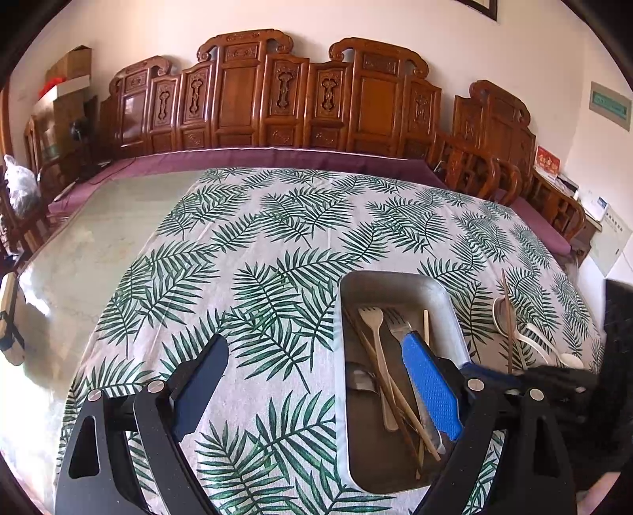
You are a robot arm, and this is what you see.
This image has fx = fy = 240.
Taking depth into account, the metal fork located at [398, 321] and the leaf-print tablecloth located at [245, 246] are 23 cm apart.
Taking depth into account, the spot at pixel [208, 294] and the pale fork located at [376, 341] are 20 cm apart.
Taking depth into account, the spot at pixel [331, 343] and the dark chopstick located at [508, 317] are 25 cm apart.
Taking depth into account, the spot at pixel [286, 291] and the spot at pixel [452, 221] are 40 cm apart.
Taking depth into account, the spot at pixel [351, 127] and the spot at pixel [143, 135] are 121 cm apart.
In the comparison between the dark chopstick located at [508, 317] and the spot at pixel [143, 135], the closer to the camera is the dark chopstick located at [508, 317].
